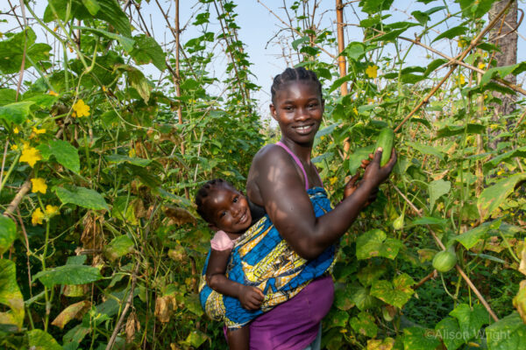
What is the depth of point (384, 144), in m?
1.265
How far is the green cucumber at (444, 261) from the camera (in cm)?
112.5
